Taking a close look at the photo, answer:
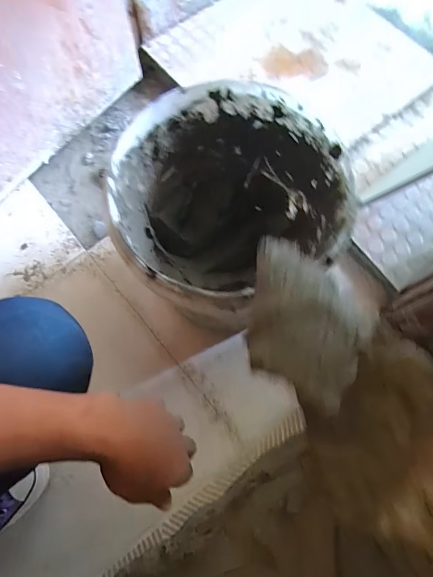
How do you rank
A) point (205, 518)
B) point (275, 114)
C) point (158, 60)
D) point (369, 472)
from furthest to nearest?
point (158, 60), point (205, 518), point (275, 114), point (369, 472)

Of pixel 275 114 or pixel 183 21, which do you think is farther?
pixel 183 21

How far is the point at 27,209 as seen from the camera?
2.392 feet

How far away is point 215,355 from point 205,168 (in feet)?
1.090

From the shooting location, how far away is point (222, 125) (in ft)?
1.664

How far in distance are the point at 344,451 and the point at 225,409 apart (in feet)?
1.344

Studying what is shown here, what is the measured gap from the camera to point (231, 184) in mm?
609

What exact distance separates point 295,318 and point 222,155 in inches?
16.40

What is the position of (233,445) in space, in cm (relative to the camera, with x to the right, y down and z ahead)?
(2.9, 27.1, 60.4)

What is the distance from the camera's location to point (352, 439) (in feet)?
0.771

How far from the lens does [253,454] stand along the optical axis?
575mm

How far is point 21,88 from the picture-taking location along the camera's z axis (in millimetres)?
621

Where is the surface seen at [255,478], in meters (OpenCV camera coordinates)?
(0.061, 0.297, 0.547)

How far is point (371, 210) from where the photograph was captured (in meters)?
0.692

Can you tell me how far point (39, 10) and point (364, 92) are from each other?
69.8 centimetres

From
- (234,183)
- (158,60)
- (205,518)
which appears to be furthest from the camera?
(158,60)

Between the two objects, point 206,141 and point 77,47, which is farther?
point 77,47

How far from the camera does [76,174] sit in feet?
2.565

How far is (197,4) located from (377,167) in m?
0.600

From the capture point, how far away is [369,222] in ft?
2.270

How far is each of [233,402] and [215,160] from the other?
0.418 meters

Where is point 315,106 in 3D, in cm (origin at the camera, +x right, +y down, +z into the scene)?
(23.9, -44.1, 85.0)

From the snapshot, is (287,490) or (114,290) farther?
(114,290)
